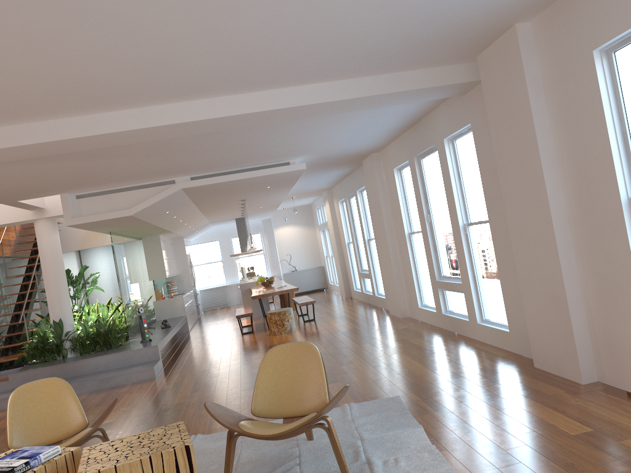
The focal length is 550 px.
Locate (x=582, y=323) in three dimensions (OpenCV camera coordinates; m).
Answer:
(2.03, 0.66, 4.16)

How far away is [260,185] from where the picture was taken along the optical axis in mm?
8924

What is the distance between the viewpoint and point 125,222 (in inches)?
331

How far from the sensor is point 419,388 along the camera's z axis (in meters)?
4.79

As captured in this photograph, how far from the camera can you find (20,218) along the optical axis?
8443mm

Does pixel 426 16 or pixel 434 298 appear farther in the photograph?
pixel 434 298

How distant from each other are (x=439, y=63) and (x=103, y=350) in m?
6.89

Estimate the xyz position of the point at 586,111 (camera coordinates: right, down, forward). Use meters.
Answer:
(1.86, -0.86, 3.75)

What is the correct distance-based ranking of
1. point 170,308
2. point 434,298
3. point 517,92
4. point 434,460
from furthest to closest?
point 170,308, point 434,298, point 517,92, point 434,460

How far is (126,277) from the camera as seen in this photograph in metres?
10.0

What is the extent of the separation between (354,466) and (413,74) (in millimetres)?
3342

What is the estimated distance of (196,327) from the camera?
42.5 feet

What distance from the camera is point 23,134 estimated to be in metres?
4.46

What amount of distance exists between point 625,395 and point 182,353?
279 inches

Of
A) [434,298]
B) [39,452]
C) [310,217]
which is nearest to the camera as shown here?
[39,452]

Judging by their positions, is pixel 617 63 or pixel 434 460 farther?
pixel 617 63

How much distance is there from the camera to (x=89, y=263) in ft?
41.8

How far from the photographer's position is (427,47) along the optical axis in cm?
437

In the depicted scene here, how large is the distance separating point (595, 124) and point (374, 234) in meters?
6.47

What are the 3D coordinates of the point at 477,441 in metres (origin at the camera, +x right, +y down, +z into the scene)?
(1.02, 1.29, 3.44)

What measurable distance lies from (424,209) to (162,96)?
4.02 meters

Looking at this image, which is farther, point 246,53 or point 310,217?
point 310,217

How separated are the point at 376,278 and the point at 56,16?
28.4ft
